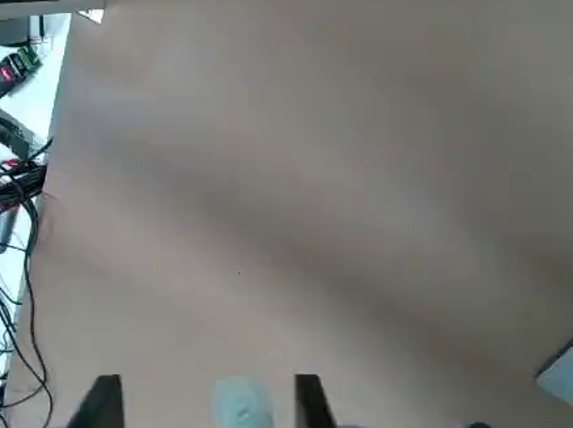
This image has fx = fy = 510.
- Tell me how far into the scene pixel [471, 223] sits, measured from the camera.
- Approximately 491 millimeters.
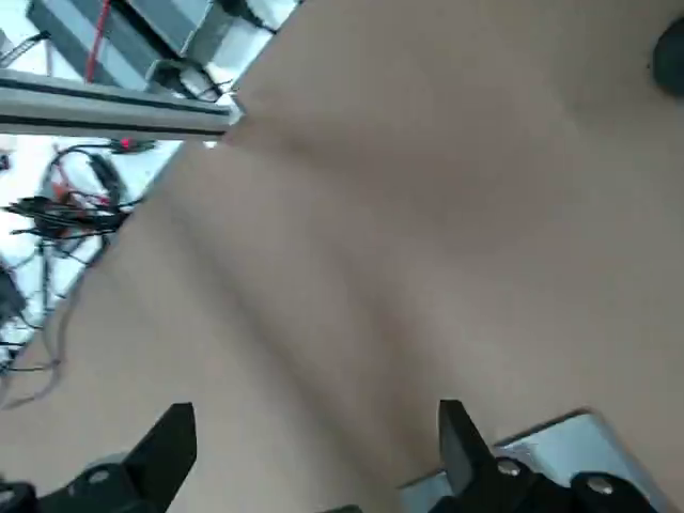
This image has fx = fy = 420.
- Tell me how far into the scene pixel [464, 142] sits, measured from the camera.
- Approximately 478 millimeters.
